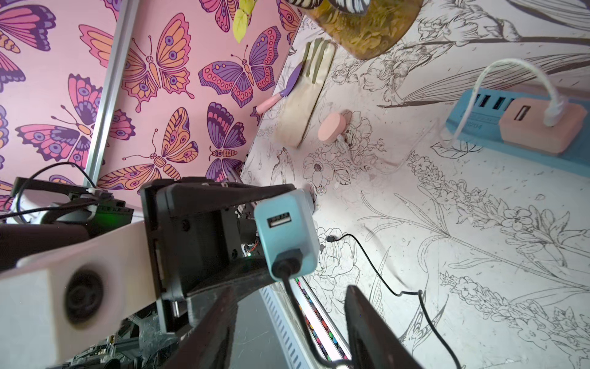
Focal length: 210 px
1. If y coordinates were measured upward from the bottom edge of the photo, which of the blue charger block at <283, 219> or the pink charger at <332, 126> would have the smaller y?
the blue charger block
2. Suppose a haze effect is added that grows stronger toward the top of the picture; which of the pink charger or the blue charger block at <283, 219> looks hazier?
the pink charger
